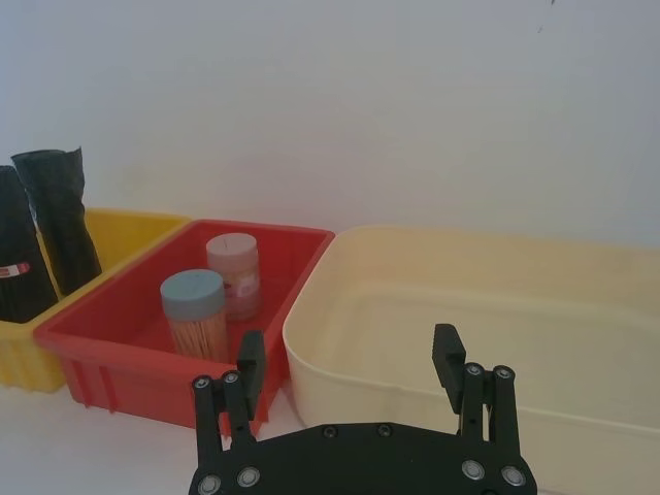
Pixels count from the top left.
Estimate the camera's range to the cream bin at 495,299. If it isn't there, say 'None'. around 0.438 m
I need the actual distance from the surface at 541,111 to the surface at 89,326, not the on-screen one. around 0.461 m
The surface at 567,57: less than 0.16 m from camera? no
